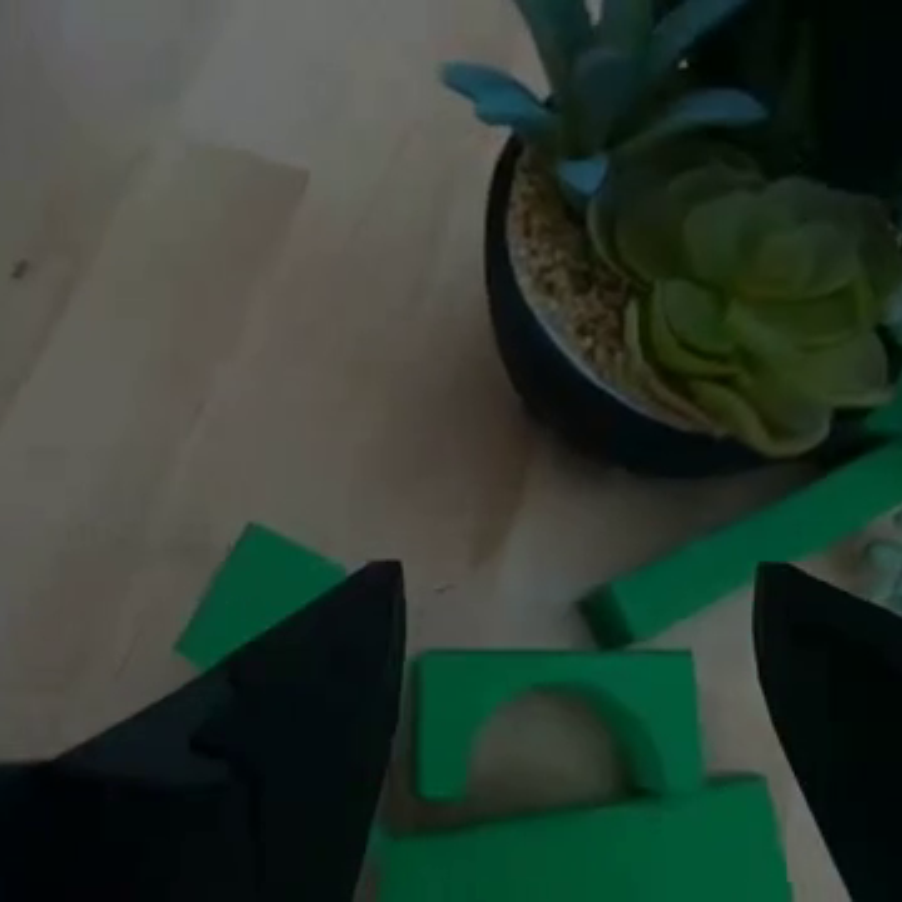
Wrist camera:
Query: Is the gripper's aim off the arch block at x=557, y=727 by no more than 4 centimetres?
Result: No.
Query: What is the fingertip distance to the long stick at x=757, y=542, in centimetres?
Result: 10.2 centimetres.
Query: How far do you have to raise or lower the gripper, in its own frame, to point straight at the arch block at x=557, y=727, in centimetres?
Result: Down: 7.2 centimetres.
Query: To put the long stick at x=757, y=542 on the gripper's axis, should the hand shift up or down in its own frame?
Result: Down.
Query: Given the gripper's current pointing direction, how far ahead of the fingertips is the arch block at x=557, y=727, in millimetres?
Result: 64 millimetres.
